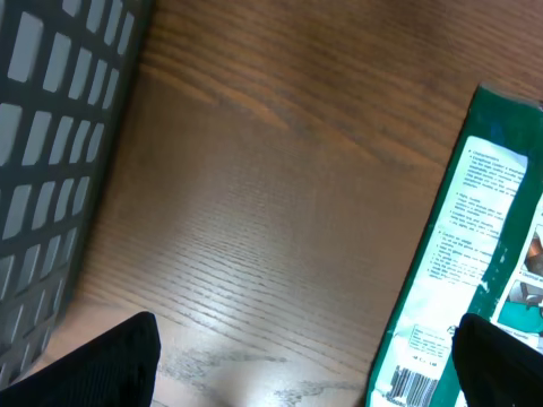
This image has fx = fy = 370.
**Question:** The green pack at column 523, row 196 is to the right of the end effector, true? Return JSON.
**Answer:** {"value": true}

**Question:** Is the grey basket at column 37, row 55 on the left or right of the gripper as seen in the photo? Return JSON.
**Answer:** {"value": "left"}

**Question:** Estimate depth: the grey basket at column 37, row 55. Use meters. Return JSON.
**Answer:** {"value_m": 0.152}

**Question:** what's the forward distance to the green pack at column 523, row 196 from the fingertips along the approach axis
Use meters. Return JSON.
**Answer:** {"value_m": 0.193}

